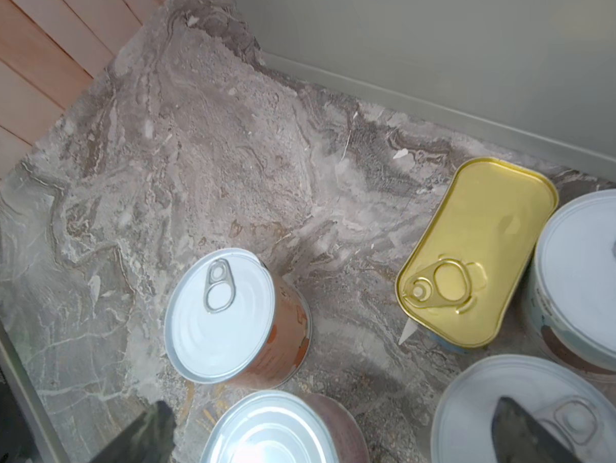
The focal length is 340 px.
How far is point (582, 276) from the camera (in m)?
0.153
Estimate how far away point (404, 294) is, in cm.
18.5
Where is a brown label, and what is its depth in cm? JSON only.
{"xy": [351, 456], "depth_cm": 17.1}
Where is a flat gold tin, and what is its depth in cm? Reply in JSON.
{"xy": [478, 251], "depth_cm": 18.4}
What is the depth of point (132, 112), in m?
0.434
